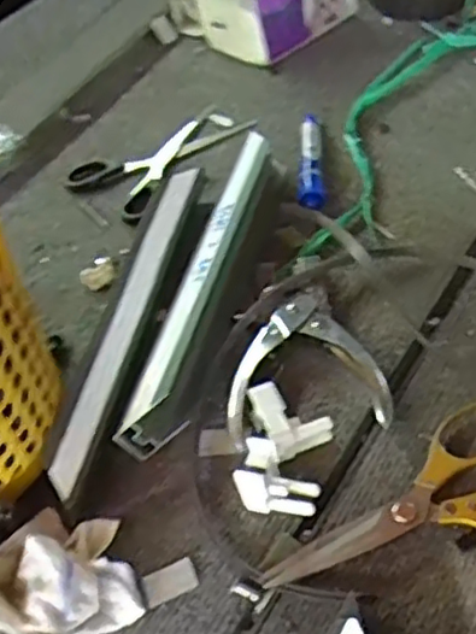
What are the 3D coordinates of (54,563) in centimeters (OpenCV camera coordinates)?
(-9.2, 12.7, 40.9)

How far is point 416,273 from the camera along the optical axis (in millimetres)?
557

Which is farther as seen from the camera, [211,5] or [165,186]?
[211,5]

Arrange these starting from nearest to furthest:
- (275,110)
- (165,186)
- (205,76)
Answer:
(165,186), (275,110), (205,76)

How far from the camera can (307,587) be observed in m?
0.408

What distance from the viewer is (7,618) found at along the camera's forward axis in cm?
41.4

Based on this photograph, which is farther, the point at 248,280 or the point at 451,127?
the point at 451,127

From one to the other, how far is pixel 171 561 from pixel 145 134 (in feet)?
1.435

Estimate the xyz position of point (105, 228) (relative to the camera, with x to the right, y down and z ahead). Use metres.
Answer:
(-0.105, -0.072, 0.651)

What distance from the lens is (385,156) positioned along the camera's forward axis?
26.15 inches

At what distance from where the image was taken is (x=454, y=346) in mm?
514

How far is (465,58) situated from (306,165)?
238 millimetres

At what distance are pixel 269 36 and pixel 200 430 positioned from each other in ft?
1.465

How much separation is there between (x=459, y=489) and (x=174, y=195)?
31.4cm

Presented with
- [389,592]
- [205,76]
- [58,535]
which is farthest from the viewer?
[205,76]

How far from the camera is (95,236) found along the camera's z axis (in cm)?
64.3

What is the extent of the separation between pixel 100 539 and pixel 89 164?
0.380 m

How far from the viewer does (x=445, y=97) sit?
722 millimetres

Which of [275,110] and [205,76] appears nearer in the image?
[275,110]

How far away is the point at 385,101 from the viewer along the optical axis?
2.351 ft

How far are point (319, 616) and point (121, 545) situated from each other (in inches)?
5.04

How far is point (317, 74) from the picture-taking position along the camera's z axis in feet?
2.541

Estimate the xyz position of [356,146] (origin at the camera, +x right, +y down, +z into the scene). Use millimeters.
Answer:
(103, -148, 664)
